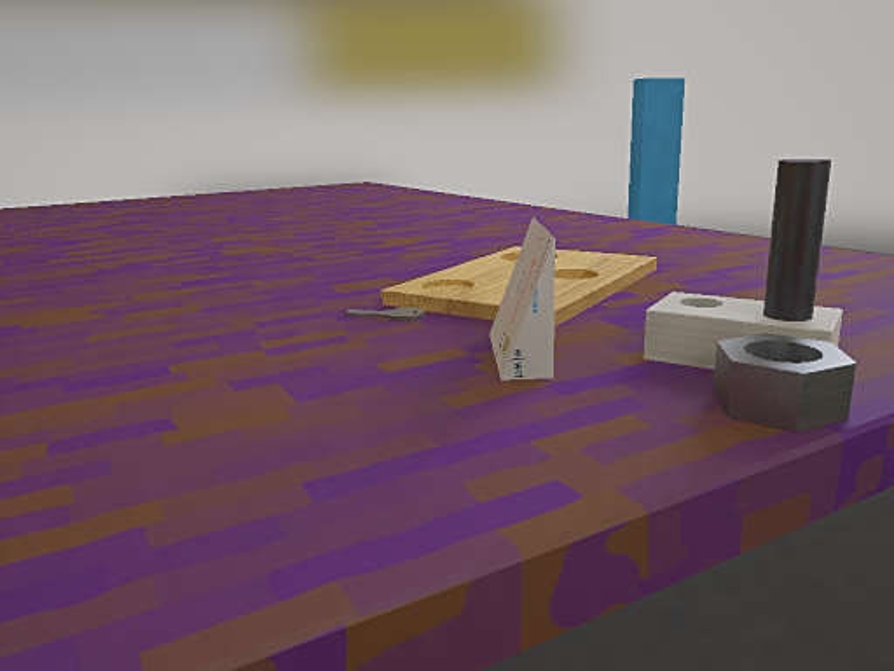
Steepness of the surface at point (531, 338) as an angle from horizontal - 90 deg
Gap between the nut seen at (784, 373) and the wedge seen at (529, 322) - 60mm
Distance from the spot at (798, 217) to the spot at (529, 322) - 105mm
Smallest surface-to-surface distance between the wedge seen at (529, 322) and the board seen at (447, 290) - 11mm
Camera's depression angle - 17 deg
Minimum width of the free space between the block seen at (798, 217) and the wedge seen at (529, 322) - 42mm
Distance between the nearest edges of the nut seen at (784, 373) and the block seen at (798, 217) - 9mm
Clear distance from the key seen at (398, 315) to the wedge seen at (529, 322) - 46mm
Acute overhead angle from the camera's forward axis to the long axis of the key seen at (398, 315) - 75 deg
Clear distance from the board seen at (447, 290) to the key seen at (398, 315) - 6mm
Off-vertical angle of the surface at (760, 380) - 0 deg
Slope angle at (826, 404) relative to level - 90 deg
